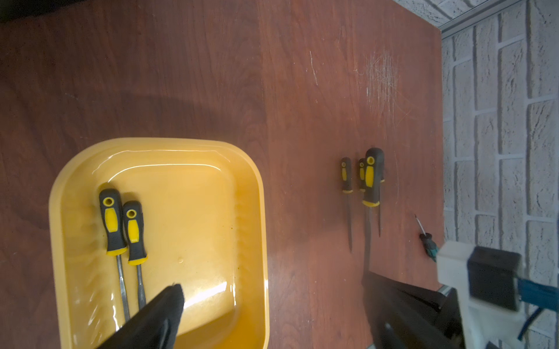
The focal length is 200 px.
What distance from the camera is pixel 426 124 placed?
0.534m

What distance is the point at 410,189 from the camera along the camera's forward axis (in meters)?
0.495

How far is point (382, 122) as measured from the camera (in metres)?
0.429

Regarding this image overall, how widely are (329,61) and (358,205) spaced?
0.261m

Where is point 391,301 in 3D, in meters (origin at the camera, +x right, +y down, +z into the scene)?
(0.045, 0.045, 0.076)

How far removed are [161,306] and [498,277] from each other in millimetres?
216

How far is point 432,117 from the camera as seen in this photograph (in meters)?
0.549

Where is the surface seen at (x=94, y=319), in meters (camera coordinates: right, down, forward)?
(-0.161, 0.117, 0.172)

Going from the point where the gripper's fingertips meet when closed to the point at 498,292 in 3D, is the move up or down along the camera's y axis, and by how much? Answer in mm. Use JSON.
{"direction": "down", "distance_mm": 27}

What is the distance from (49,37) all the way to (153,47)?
0.272 ft

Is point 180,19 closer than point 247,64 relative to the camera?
Yes

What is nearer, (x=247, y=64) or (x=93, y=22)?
(x=93, y=22)

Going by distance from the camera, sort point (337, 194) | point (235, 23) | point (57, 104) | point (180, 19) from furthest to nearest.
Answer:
point (337, 194)
point (235, 23)
point (180, 19)
point (57, 104)

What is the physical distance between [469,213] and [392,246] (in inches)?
13.09

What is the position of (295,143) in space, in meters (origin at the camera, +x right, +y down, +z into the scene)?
(0.032, -0.053, 0.316)

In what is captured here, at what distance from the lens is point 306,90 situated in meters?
0.325

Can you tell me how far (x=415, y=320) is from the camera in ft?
0.220

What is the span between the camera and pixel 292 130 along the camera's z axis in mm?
313

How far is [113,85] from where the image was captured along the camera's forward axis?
203mm

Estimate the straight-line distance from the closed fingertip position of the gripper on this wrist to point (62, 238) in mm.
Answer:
157

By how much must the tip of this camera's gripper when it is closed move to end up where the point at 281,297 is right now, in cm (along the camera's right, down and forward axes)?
(0.8, 12.6, 21.3)

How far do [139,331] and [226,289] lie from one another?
0.216 meters

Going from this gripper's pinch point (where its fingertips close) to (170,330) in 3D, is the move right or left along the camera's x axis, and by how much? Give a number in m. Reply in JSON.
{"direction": "left", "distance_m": 0.046}

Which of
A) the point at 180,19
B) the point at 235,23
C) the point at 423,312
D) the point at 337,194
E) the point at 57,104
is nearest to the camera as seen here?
the point at 57,104

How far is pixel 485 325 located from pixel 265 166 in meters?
0.261

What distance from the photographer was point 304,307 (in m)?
0.331
